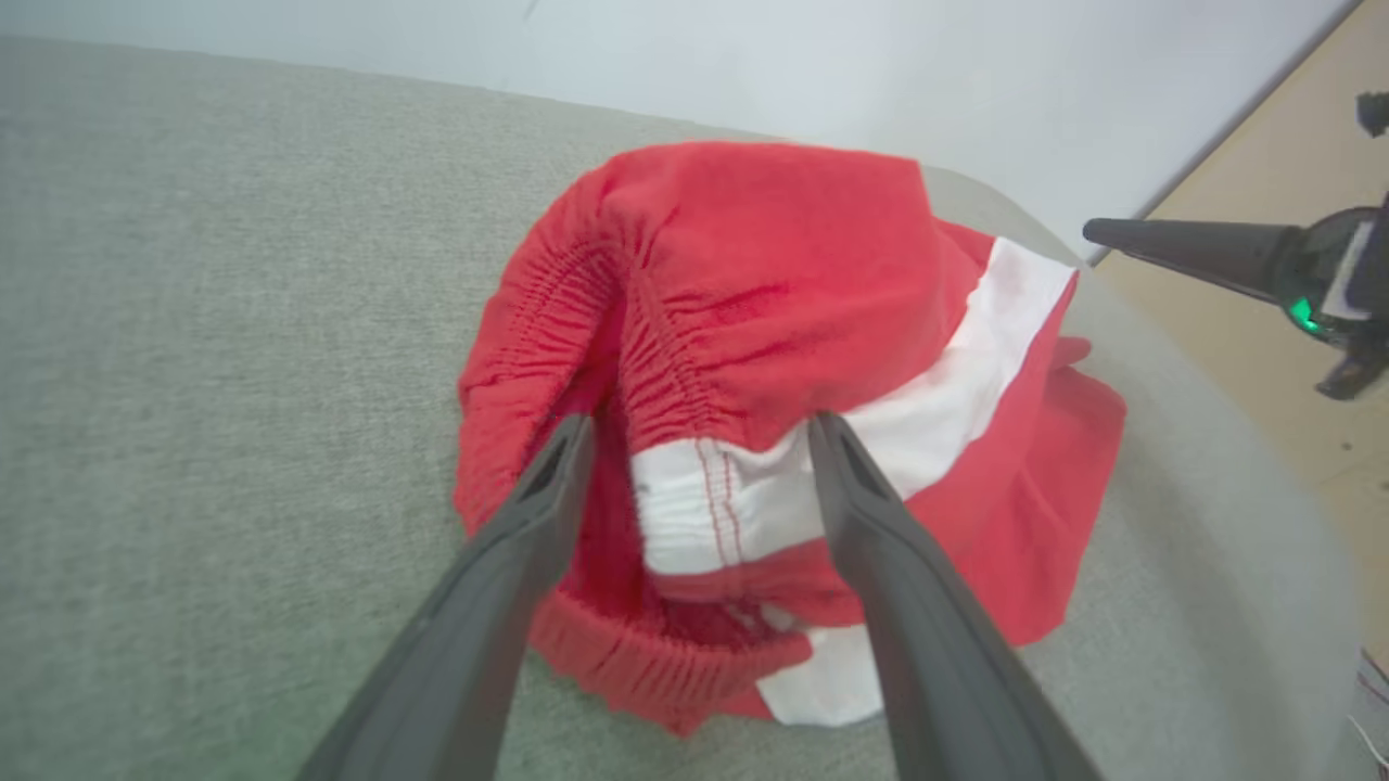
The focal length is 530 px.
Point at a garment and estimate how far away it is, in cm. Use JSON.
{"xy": [761, 272], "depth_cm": 10.9}
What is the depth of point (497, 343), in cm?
12.3
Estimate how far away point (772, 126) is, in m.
0.576
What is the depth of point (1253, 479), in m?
0.336
